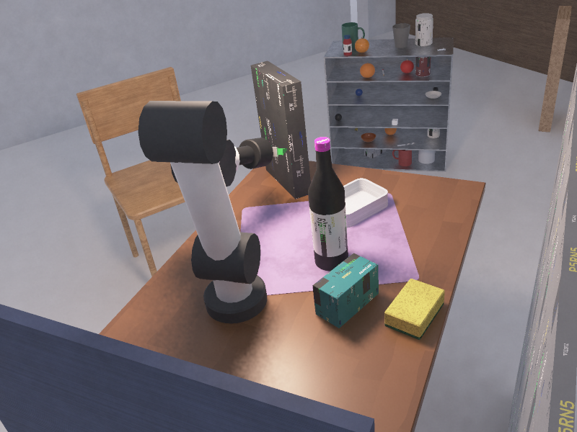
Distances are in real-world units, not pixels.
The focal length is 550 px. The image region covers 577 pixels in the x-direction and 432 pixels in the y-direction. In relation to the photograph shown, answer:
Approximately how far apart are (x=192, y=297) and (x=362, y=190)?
1.774 ft

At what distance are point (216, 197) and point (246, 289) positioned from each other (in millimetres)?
247

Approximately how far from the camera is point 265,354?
1.04 metres

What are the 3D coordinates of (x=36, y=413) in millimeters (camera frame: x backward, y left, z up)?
(-866, 393, -309)

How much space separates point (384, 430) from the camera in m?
0.89

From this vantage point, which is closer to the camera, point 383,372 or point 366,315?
point 383,372

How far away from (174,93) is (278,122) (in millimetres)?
1192

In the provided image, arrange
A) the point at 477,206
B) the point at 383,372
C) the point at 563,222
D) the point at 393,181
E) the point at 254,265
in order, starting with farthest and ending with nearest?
the point at 393,181 → the point at 477,206 → the point at 254,265 → the point at 383,372 → the point at 563,222

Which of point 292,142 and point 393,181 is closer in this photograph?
point 292,142

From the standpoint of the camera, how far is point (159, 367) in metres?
0.62

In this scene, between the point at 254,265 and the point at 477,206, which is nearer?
the point at 254,265

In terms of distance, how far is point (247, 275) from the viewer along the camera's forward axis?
105.9 centimetres

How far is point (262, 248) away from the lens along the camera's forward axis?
131.2 centimetres

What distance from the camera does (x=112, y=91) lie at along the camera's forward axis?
232.1 centimetres

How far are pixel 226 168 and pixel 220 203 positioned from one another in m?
0.20

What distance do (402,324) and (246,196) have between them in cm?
63.7

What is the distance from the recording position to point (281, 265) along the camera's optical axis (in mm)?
1254

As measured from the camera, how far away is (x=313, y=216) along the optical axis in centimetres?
115.6

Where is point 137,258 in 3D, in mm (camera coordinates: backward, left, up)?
(-2721, 741, -207)

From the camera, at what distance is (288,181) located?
148.4 centimetres

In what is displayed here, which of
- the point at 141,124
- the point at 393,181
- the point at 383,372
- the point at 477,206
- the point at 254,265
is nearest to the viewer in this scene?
the point at 141,124

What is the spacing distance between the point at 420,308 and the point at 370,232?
12.24 inches

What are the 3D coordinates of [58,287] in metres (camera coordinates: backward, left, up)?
(-2.595, 1.074, -0.336)
